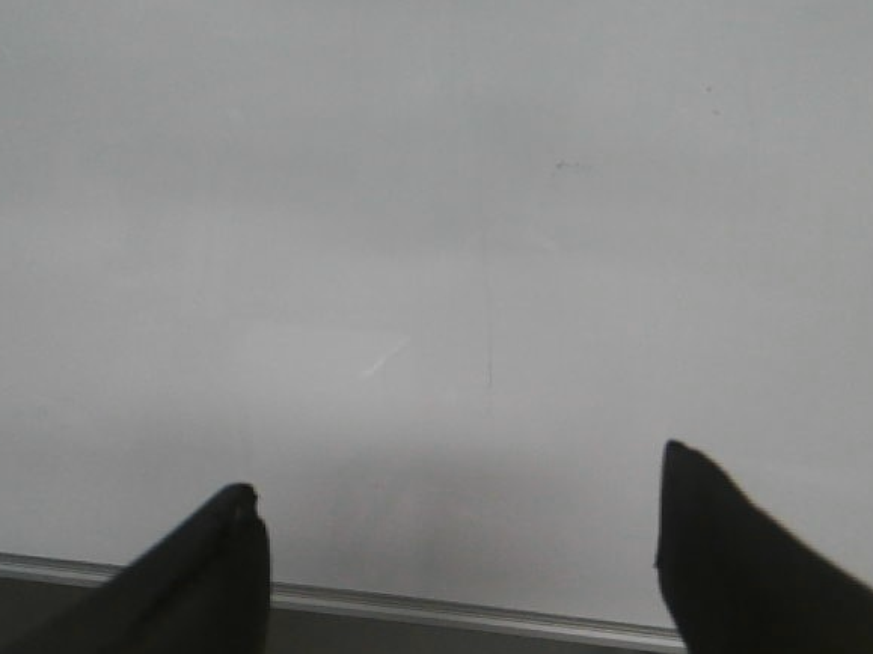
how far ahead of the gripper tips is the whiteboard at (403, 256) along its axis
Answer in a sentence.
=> Only counting the approach direction, the whiteboard at (403, 256) is forward of the fingertip plane by 18.8 cm.
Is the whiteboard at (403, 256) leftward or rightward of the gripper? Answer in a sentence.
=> Relative to my fingers, the whiteboard at (403, 256) is on my left.
